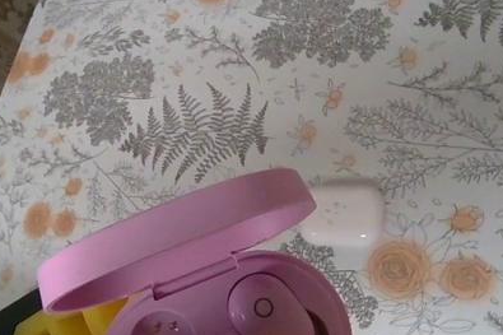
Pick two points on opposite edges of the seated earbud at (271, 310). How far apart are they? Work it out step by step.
Actual span ≈ 1.8 cm
Edge pixels: (229, 305), (308, 315)
Span in the image = √((308 − 229)² + (315 − 305)²) = 80 px
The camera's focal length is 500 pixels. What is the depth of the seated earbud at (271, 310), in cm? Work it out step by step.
Depth = focal length × actual span / span in the image = 500 × 1.8 / 80 = 11.2 cm
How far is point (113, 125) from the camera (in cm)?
51.7
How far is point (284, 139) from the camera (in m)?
0.415
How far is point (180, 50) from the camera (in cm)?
50.4
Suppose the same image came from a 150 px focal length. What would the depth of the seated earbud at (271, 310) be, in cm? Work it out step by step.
Depth = focal length × actual span / span in the image = 150 × 1.8 / 80 = 3.4 cm
